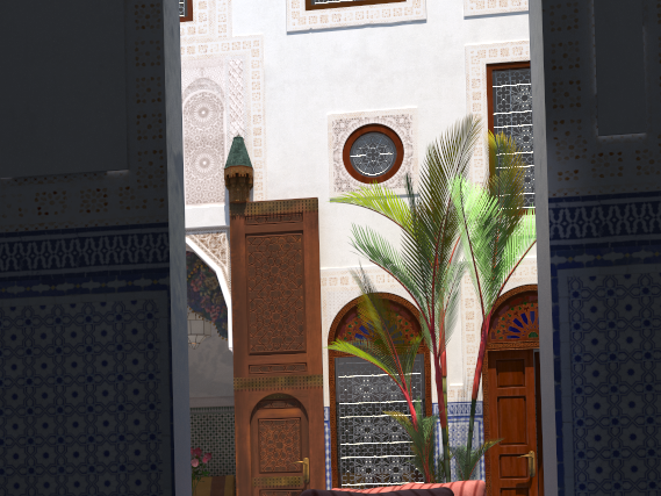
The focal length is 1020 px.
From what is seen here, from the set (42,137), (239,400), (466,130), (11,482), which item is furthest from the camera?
(239,400)

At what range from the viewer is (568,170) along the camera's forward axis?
6.41ft

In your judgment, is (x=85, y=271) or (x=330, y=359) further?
(x=330, y=359)

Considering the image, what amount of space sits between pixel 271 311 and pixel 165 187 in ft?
15.1

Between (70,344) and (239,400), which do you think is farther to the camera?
(239,400)

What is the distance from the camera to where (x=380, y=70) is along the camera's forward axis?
6.95 meters

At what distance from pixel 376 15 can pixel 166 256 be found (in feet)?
17.4

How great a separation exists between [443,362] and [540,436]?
1101mm

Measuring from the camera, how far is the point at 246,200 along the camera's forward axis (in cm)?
674

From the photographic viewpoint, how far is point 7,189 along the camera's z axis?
79.3 inches

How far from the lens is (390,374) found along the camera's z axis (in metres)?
5.86

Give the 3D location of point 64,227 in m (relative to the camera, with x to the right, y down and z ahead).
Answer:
(-0.52, -0.04, 1.99)

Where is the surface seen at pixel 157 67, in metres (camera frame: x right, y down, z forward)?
(-0.33, -0.34, 2.05)

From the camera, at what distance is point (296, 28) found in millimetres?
7041

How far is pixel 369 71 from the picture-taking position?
695 cm

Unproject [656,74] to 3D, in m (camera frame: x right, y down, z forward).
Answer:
(0.58, -0.30, 1.98)

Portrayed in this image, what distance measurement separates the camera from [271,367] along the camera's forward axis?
21.3 feet

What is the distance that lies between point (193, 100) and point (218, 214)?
0.78 meters

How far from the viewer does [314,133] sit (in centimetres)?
688

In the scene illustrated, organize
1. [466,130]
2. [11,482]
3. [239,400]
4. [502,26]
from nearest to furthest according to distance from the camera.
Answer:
[11,482]
[466,130]
[239,400]
[502,26]

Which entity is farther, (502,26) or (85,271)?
(502,26)

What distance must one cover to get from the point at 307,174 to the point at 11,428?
5003 millimetres

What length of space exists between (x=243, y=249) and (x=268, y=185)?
461 millimetres
